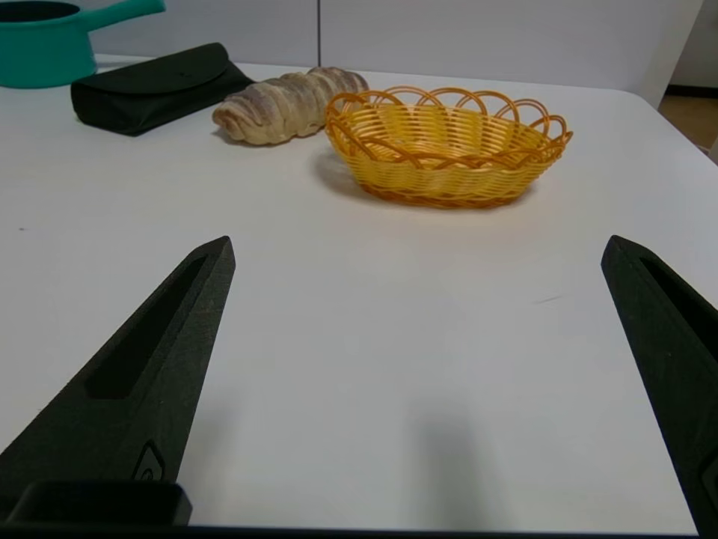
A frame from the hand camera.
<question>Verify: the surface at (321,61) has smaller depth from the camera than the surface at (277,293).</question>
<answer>Nope</answer>
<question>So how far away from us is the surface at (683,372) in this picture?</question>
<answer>8.1 centimetres</answer>
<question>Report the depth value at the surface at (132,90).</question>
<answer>43.7 centimetres</answer>
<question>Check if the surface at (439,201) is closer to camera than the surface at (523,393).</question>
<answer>Nope</answer>
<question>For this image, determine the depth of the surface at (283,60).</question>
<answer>61.4 centimetres</answer>
